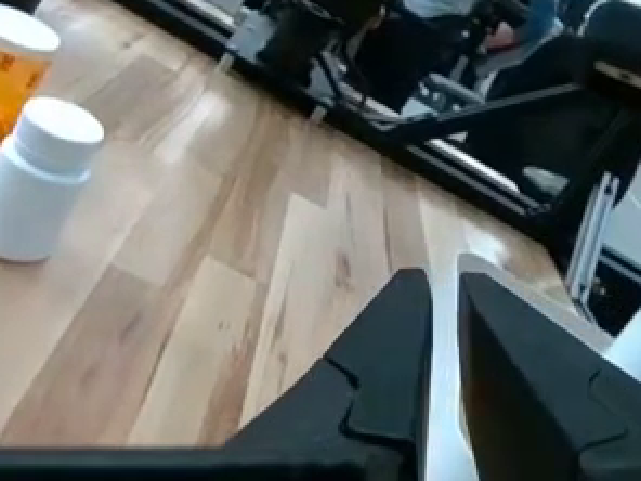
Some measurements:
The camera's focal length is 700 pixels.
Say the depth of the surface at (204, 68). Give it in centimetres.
72.3

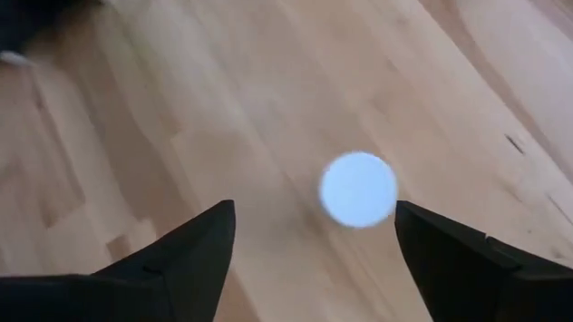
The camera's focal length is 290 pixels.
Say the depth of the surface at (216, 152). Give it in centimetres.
23.2

